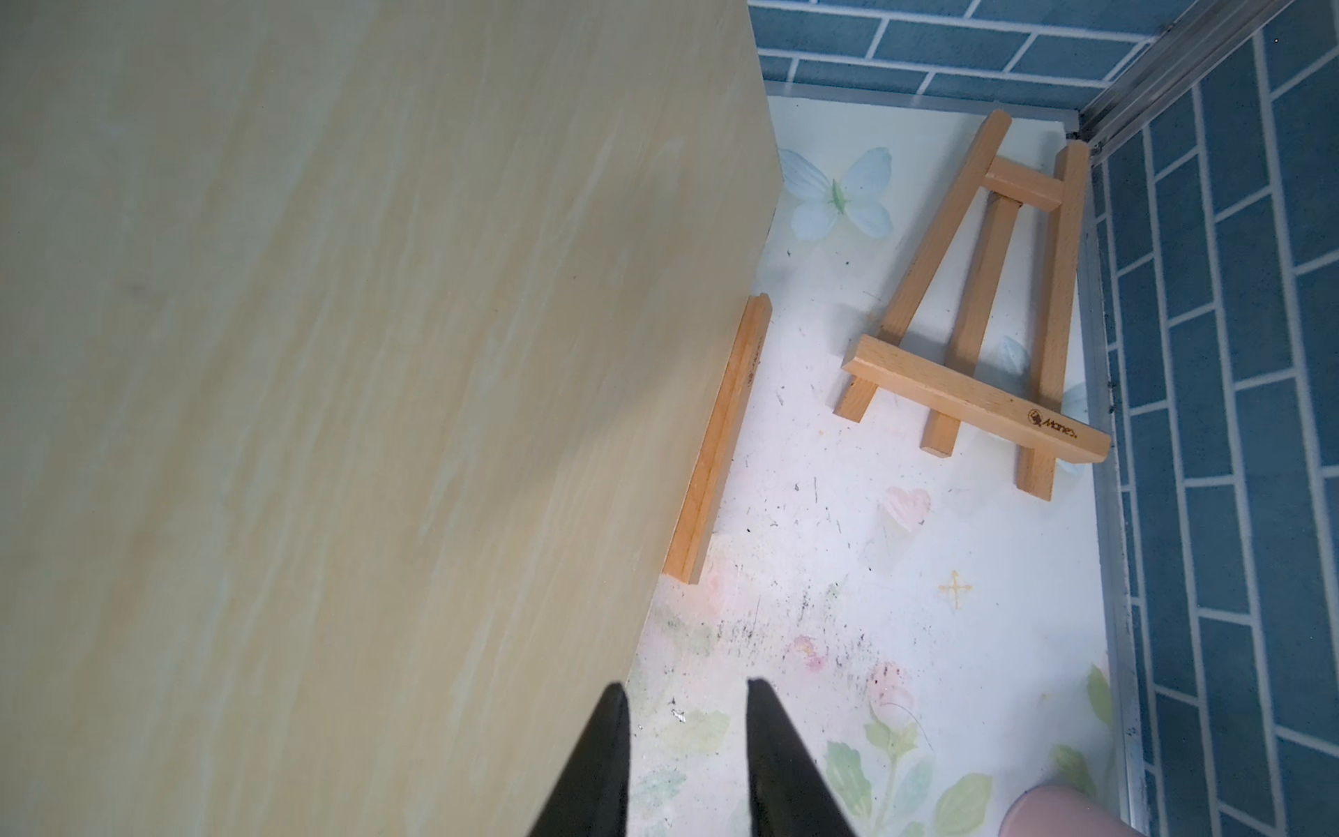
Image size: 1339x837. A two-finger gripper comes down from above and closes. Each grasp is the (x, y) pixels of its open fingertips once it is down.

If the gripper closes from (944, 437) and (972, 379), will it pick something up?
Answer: Yes

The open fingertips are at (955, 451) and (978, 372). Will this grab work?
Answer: Yes

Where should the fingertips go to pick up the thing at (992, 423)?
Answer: [[918, 435], [980, 374]]

